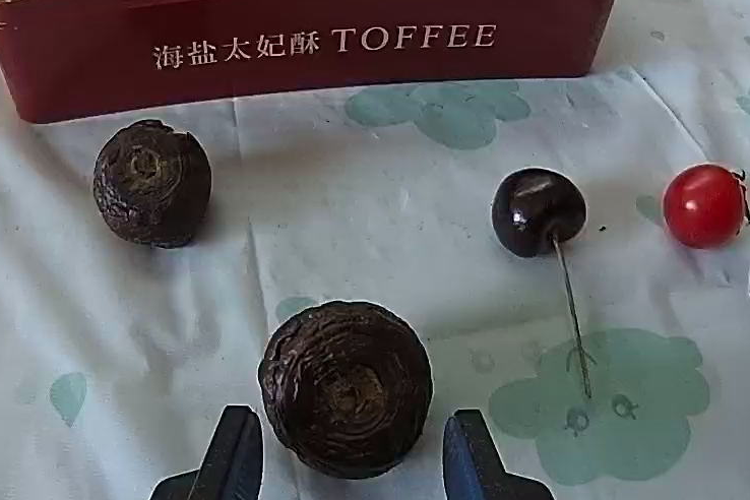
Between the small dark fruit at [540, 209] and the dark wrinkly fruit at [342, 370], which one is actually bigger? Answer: dark wrinkly fruit
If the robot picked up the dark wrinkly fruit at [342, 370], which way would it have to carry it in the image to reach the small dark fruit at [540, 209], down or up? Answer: up
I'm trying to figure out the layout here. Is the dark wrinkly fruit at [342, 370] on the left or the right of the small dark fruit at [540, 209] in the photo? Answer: left
